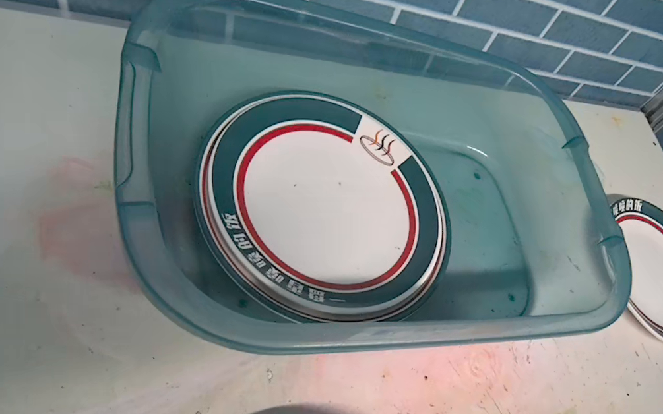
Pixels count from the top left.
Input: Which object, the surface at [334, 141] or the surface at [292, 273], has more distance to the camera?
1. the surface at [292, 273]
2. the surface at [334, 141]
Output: 2. the surface at [334, 141]
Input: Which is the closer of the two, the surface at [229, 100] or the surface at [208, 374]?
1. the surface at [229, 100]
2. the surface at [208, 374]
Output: 2. the surface at [208, 374]
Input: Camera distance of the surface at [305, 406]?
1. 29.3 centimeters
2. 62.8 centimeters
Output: 1. 29.3 centimeters
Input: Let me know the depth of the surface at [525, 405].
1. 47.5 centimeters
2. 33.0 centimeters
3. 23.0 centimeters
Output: 2. 33.0 centimeters
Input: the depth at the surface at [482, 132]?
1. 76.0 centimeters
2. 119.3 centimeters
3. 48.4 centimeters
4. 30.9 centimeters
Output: 3. 48.4 centimeters
